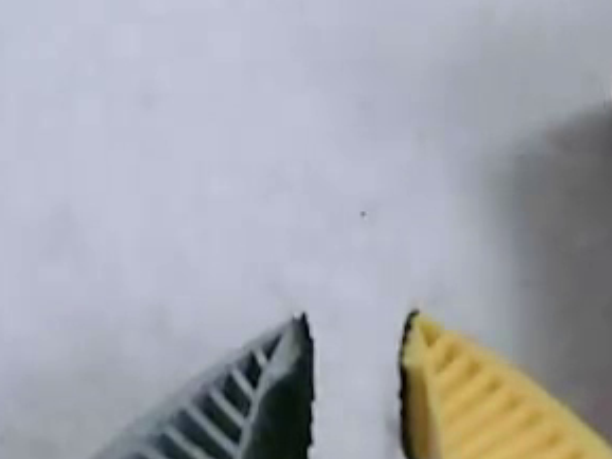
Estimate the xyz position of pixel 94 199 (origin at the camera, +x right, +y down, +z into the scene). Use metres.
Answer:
(-0.048, -0.007, 0.222)

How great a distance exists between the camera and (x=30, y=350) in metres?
0.205

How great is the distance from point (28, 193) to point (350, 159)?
0.074m

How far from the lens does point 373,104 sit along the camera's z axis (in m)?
0.228

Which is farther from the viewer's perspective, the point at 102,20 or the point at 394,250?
the point at 102,20

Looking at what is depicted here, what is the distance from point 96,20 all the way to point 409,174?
0.307 feet

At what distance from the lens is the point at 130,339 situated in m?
0.204

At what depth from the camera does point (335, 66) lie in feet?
0.770

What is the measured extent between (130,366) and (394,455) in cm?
5.7

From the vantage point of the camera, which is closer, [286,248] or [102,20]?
[286,248]

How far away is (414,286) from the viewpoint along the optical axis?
0.670ft

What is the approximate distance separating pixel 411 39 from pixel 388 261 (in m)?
0.063

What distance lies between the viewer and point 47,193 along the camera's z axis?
224 mm

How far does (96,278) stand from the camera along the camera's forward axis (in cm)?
21.2

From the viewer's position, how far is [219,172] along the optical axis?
0.223m

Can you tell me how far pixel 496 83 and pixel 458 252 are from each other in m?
0.048

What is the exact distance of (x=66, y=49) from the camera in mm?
245

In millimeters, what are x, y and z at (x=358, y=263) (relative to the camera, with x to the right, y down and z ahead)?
(12, 7, 208)

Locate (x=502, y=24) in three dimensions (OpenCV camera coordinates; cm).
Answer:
(5.0, -5.2, 23.7)

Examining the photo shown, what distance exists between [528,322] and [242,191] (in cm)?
7.0
